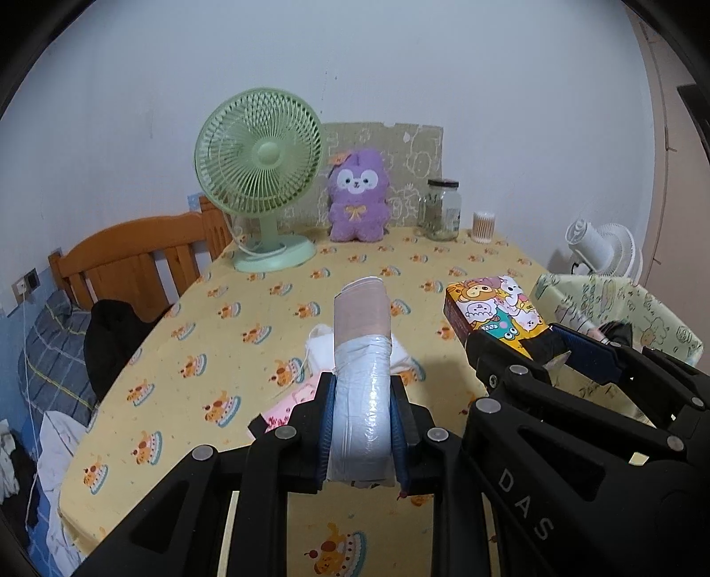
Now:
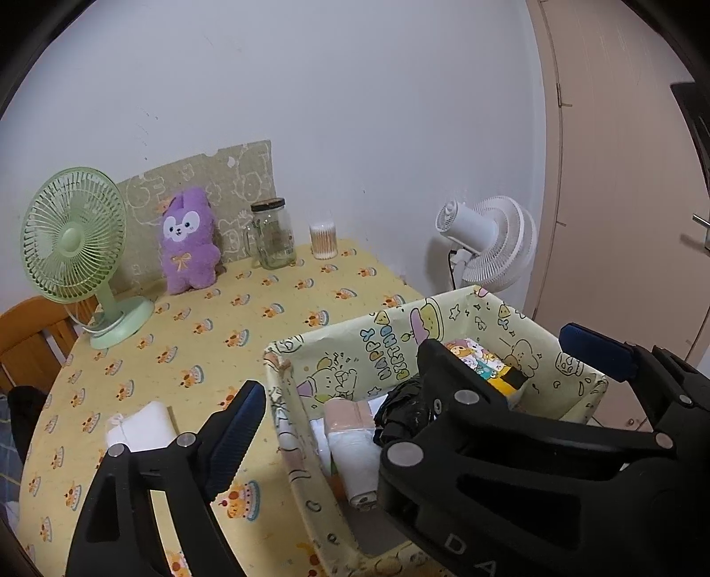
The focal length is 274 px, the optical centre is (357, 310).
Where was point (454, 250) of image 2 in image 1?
[577, 263]
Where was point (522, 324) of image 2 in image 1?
[658, 307]
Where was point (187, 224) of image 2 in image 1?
[365, 180]
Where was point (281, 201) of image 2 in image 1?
[456, 183]
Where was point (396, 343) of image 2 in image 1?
[593, 302]
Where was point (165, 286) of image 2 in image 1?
[326, 233]
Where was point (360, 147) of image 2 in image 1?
[514, 154]
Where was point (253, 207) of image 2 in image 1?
[431, 182]
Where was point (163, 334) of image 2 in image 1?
[341, 270]
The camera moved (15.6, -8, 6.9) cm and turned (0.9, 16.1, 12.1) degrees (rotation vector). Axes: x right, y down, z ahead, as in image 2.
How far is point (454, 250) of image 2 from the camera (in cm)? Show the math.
Match in image 1: (577, 263)
Lens distortion: too large to triangulate
Estimated depth ≈ 71.0 cm
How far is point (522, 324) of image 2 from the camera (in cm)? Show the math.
Match in image 1: (658, 307)
Lens distortion: too large to triangulate
Estimated depth ≈ 18.9 cm
